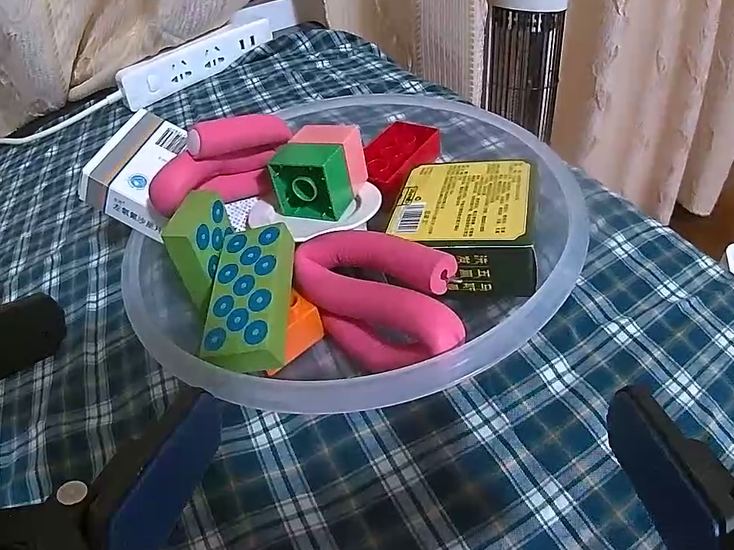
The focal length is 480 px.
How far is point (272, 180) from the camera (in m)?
0.227
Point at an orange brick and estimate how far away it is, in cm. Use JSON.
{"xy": [303, 326], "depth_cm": 18.7}
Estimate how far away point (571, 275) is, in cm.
17.7
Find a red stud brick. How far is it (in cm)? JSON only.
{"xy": [402, 149], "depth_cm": 27.5}
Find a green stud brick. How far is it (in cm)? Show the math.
Pixel: (311, 180)
Edges: (302, 143), (319, 220)
Span in pixels = √((319 − 302)² + (220 − 143)²) = 79 px
Real span ≈ 3.8 cm
Depth = focal length × real span / span in pixels = 480 × 3.8 / 79 = 23.1 cm
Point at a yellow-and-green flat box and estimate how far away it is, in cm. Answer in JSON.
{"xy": [467, 205], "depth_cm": 20.5}
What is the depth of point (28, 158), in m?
0.373
